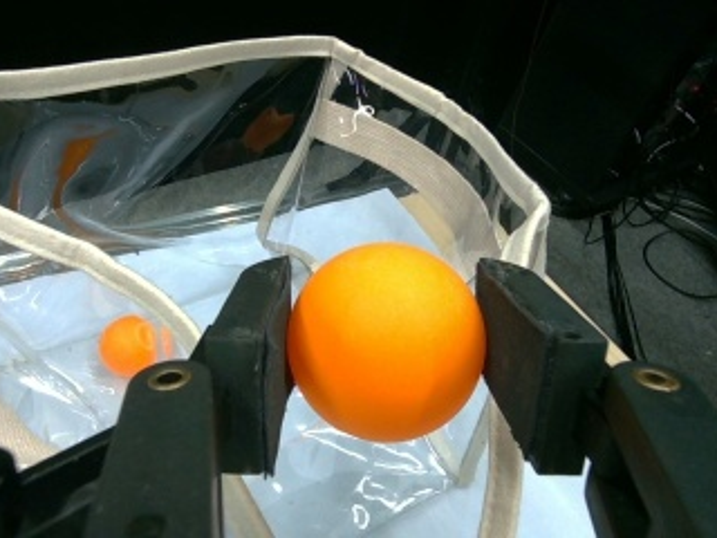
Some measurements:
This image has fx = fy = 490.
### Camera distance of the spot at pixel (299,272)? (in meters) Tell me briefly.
The spot at pixel (299,272) is at a depth of 0.400 metres.

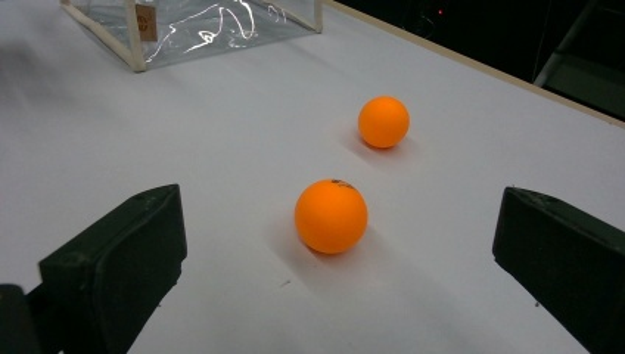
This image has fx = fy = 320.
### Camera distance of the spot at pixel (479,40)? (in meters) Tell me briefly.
The spot at pixel (479,40) is at a depth of 1.551 metres.

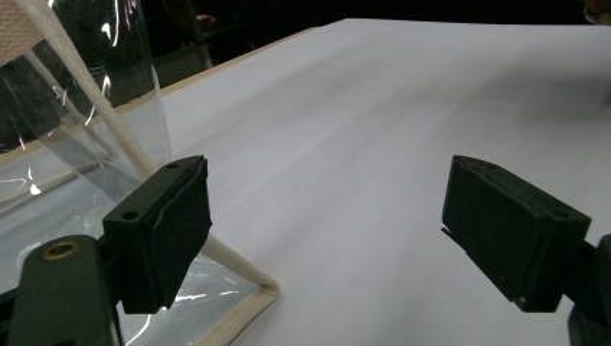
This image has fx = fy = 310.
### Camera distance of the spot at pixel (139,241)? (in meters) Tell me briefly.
The spot at pixel (139,241) is at a depth of 0.066 metres.

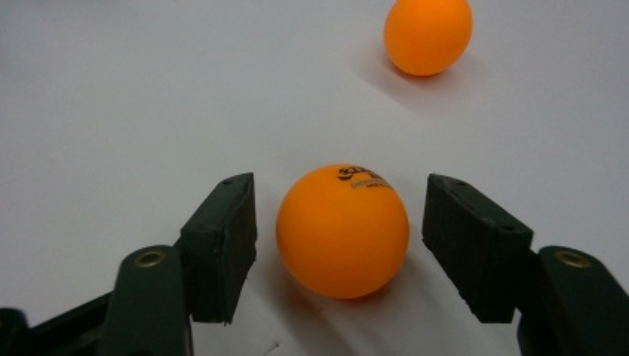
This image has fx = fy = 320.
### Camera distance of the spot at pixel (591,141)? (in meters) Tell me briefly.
The spot at pixel (591,141) is at a depth of 0.144 metres.

